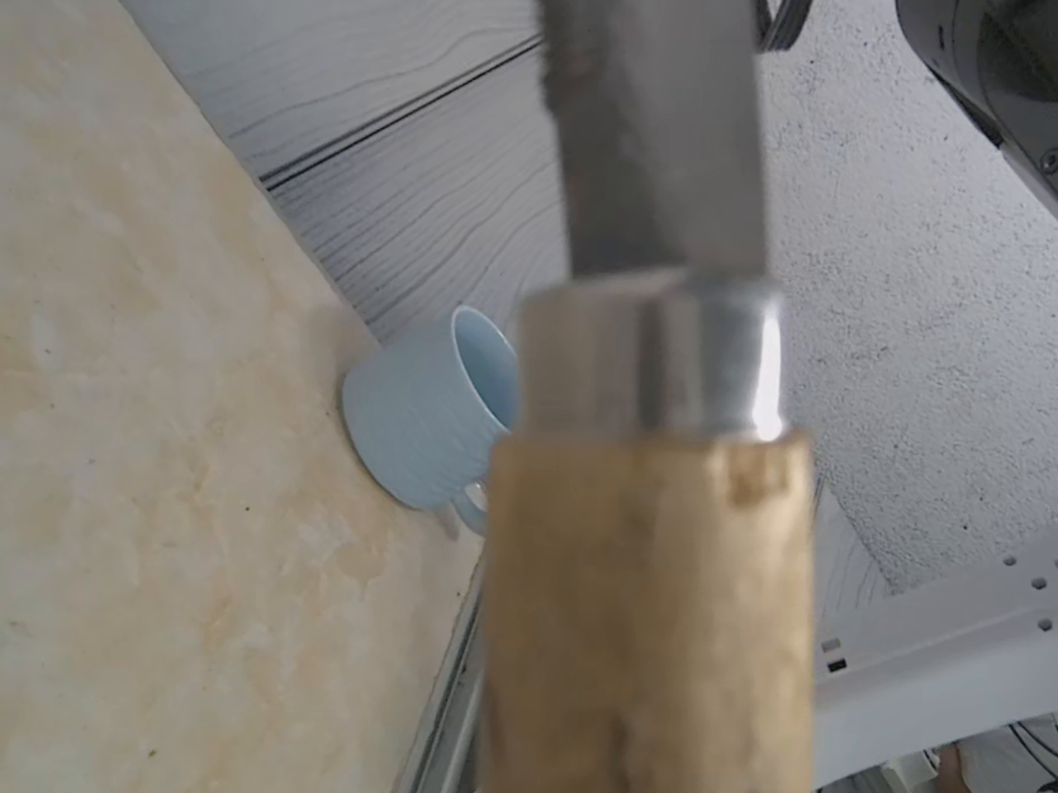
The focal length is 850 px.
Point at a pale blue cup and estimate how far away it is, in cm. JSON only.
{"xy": [427, 421], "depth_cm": 49.7}
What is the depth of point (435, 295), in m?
0.64
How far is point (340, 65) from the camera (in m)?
0.57
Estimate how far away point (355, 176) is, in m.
0.60
